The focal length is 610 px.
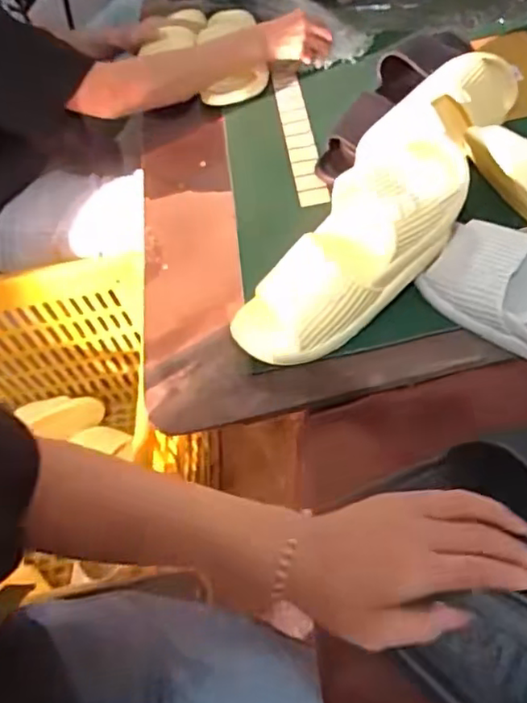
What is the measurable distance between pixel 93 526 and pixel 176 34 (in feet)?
2.550

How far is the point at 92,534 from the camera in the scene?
44.1 cm

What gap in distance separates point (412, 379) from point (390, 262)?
11.6 centimetres

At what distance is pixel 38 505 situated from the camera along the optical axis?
17.17 inches

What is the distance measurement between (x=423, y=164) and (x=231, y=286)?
0.252 m

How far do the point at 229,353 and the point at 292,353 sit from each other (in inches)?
2.80

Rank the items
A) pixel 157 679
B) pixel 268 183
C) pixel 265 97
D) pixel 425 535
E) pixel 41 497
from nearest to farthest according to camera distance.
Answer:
1. pixel 425 535
2. pixel 41 497
3. pixel 157 679
4. pixel 268 183
5. pixel 265 97

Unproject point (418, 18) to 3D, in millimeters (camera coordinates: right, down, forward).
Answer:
(271, -589, 966)

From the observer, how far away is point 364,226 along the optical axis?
0.587 meters

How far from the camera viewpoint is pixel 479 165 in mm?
666

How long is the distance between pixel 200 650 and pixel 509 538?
26.1 centimetres

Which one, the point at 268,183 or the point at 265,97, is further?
the point at 265,97

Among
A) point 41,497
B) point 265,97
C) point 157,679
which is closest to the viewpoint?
point 41,497

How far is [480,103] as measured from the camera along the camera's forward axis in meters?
0.714

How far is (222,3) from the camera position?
3.436 ft

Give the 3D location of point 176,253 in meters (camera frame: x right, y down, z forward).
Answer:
(-0.100, -0.121, 0.740)

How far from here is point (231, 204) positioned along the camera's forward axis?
2.547 feet

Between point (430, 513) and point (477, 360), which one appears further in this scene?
point (477, 360)

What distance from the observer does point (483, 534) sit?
0.381 m

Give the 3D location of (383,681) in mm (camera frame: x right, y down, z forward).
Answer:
(92, 234, 478)

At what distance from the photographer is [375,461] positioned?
1.837 ft

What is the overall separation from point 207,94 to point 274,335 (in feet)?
1.552

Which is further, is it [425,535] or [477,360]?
[477,360]
